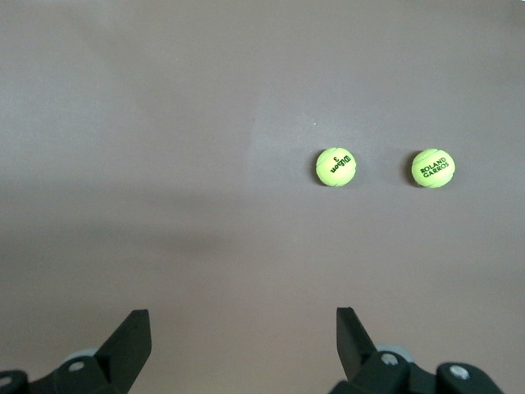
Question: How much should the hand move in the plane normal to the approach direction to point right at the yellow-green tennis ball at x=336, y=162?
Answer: Right 140 millimetres; up 77 millimetres.

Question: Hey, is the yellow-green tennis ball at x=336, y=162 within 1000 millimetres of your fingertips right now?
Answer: Yes.

